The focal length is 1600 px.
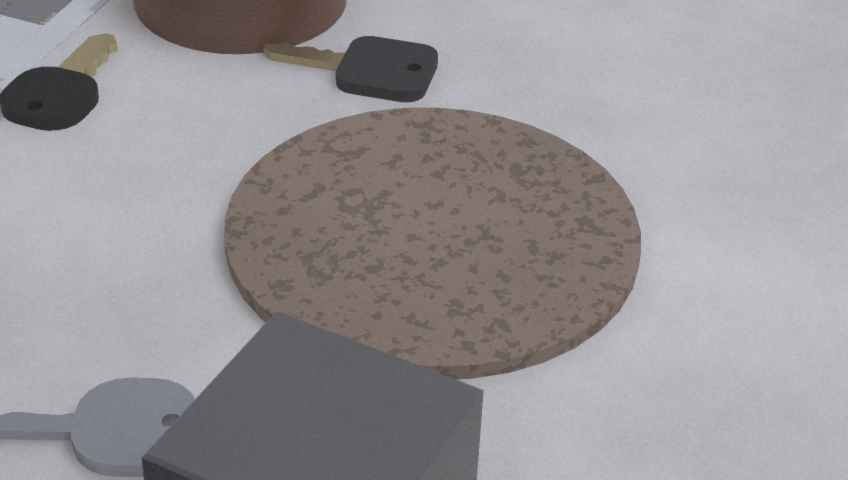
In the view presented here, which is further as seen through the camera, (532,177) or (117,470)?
(532,177)

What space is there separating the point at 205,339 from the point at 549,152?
10.4 centimetres

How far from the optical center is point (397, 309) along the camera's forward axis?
35.3cm

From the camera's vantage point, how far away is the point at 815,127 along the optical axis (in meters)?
0.421

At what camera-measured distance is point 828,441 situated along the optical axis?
13.03 inches

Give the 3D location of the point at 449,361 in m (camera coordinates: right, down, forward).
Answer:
(0.005, 0.026, 0.340)

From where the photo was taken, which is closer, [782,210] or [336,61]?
[782,210]

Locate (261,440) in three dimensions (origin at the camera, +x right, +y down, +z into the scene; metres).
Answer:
(-0.027, 0.033, 0.268)

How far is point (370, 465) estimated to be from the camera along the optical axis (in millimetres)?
264

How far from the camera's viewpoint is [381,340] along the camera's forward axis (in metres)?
0.345

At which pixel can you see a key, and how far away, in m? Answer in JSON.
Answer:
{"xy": [369, 66], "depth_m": 0.431}

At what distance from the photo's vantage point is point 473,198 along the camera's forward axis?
385mm

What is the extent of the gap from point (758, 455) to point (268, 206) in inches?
5.07

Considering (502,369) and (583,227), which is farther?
(583,227)

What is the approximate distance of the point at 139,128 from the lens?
0.411 metres

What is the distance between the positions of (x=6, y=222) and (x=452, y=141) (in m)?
0.111

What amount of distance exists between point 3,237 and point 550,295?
0.128 m

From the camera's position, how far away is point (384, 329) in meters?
0.348
